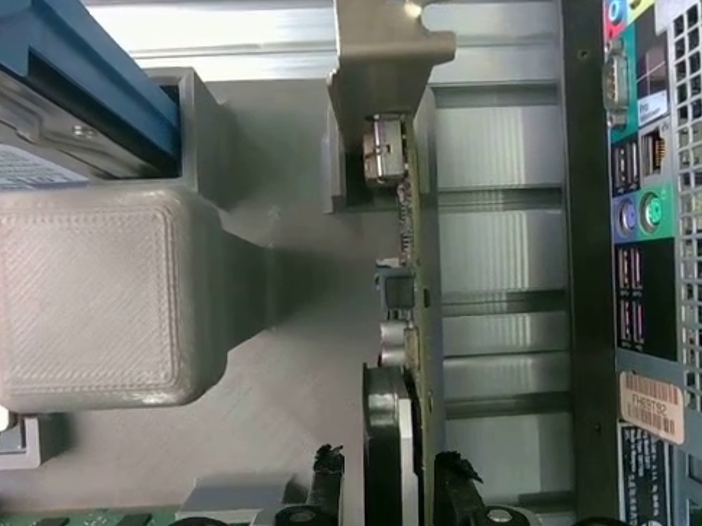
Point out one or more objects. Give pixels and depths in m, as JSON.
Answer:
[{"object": "gpu", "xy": [385, 425], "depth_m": 0.137}]

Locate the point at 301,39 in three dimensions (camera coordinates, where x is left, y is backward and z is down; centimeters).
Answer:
(1.8, -22.1, -8.4)

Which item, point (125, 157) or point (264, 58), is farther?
point (264, 58)

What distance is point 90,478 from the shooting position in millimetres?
209

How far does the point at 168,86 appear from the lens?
0.17 m

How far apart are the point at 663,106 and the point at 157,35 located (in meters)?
0.18

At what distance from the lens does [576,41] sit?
20.2 cm

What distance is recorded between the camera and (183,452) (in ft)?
0.69

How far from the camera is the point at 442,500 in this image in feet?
0.42

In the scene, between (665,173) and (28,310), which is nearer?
(28,310)

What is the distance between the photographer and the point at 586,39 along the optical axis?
20.2 cm

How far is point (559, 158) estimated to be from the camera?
0.22m

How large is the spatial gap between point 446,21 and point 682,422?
163 mm

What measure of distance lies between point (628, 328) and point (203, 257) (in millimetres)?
163

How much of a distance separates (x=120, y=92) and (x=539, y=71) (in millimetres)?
155

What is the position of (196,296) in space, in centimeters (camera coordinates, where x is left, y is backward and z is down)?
(2.0, -7.3, 0.4)

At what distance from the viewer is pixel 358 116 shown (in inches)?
5.08

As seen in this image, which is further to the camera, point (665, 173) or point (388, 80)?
point (665, 173)
